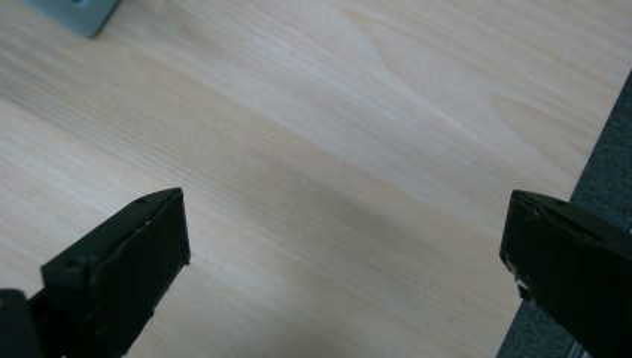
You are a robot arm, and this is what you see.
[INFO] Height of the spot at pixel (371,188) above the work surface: 0 millimeters
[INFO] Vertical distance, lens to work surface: 161 millimeters
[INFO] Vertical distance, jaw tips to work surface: 49 millimeters
